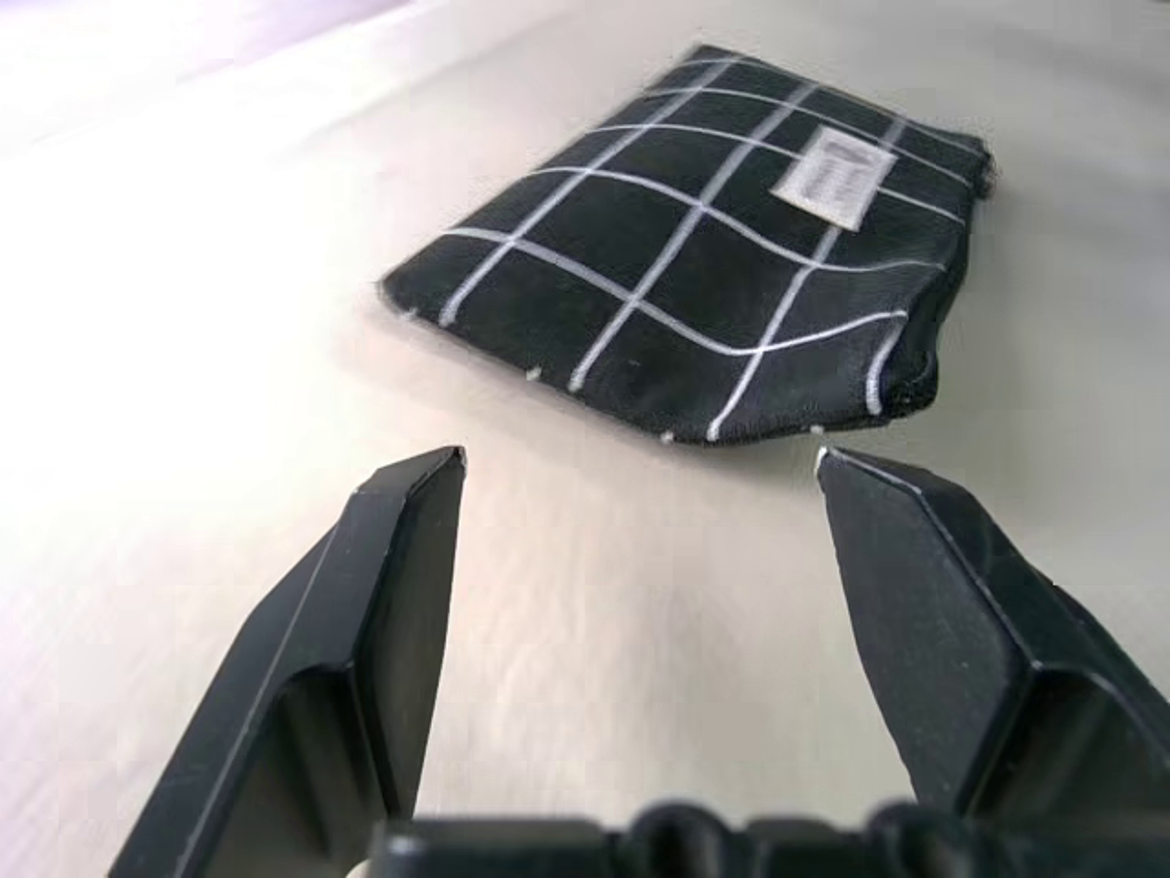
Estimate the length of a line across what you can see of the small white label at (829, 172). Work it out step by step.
Physical span ~ 2.6 cm
Edges: (801, 157), (872, 195)
Span in pixels = sqrt((872 - 801)**2 + (195 - 157)**2) = 81 px
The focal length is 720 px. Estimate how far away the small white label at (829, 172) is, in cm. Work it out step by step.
Depth = focal length * physical span / span in pixels = 720 * 2.6 / 81 = 23.1 cm
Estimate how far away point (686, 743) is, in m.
0.12
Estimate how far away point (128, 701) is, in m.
0.11
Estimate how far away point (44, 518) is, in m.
0.13
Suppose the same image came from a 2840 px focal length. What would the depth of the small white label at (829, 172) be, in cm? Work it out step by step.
Depth = focal length * physical span / span in pixels = 2840 * 2.6 / 81 = 91.2 cm
